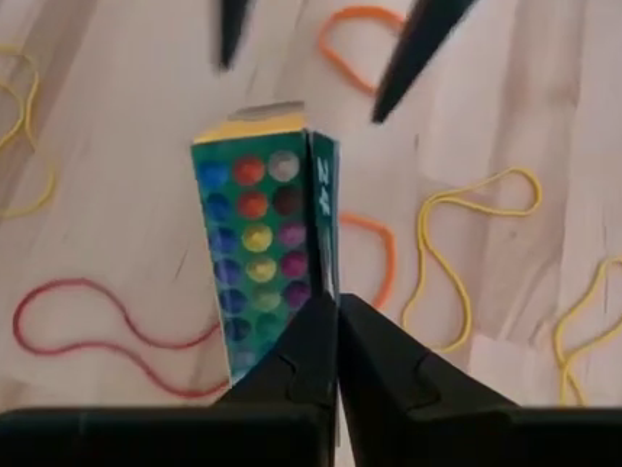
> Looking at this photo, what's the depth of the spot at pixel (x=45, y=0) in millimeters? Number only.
259
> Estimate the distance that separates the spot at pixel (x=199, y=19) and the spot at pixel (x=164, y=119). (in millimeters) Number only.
67
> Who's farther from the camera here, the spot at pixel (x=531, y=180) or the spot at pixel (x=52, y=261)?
spot at pixel (x=531, y=180)
